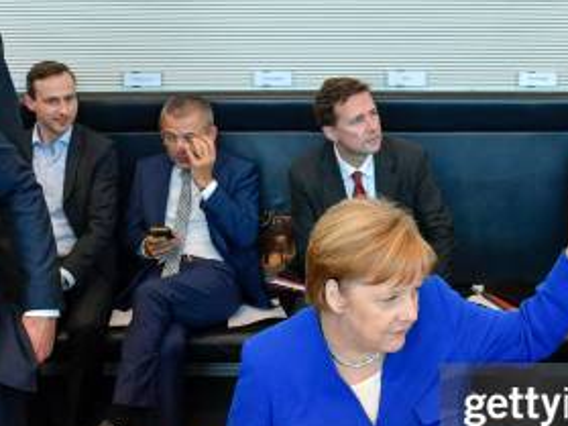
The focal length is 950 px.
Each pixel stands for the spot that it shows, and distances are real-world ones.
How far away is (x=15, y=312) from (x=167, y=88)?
249 cm

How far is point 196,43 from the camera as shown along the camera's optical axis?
4748 millimetres

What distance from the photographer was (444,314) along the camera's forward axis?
6.99ft

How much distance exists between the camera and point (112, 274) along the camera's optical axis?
4073 millimetres

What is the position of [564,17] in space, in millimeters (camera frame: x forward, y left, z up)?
(4628, -1363, 944)

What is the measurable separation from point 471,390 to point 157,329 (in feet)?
5.70

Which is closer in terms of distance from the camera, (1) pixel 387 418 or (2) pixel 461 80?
(1) pixel 387 418

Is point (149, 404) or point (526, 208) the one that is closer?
point (149, 404)

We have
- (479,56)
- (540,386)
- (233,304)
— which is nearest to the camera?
(540,386)

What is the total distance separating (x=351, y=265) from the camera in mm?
1933

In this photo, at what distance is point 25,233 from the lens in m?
2.44

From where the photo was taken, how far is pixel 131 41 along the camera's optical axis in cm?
477

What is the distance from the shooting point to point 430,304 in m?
2.14

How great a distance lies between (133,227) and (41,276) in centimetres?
172

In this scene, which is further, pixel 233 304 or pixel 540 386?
pixel 233 304

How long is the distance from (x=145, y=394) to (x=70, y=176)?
1.07 metres

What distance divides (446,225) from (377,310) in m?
2.23

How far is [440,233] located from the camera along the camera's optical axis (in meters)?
4.10

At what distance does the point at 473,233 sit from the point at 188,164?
1.36m

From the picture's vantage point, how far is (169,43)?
4.76 meters

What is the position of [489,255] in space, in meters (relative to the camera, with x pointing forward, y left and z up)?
(4.42, -0.97, -0.20)

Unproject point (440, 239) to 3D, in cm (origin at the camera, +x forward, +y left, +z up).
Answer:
(409, -68, -11)

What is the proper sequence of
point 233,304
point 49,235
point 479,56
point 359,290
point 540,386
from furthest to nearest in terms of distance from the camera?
point 479,56 > point 233,304 > point 540,386 > point 49,235 > point 359,290
